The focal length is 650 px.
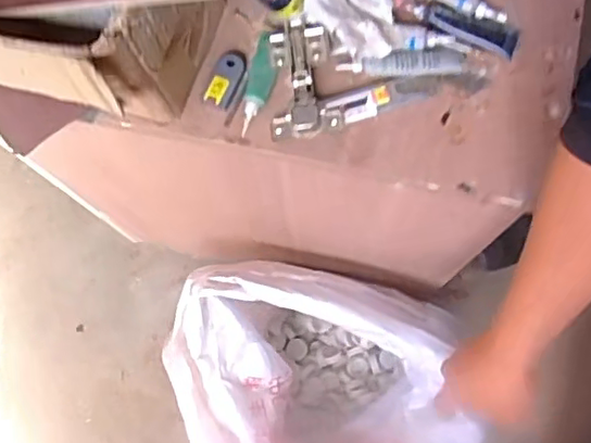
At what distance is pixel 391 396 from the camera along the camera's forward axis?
40.22 inches

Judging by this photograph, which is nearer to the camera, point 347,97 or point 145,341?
point 347,97

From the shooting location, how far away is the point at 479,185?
0.532 meters

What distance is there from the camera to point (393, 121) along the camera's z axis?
54.1 cm

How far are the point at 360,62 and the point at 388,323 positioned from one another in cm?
42.1

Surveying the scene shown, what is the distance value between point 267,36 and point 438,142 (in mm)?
170

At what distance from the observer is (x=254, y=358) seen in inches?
36.79

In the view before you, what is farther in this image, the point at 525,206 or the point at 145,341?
the point at 145,341

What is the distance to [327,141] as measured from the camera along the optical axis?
53.7cm

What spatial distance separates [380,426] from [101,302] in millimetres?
686

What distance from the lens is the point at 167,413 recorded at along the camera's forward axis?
51.94 inches

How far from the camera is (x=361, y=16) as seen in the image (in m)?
0.526

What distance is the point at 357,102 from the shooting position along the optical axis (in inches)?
21.22

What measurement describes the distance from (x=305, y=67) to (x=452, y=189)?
0.520ft

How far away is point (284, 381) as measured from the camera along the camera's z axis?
939mm

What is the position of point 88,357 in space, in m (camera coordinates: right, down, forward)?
(-0.442, 0.291, 1.389)

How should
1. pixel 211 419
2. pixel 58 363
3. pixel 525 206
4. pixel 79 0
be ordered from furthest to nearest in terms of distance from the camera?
1. pixel 58 363
2. pixel 211 419
3. pixel 525 206
4. pixel 79 0

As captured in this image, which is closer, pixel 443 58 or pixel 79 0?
pixel 79 0

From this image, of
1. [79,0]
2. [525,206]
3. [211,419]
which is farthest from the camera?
[211,419]

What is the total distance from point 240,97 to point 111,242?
932mm

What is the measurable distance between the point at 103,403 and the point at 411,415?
670mm

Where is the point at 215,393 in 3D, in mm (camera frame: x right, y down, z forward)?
(-116, 251, 943)

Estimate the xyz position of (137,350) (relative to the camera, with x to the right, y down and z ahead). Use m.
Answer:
(-0.347, 0.283, 1.426)
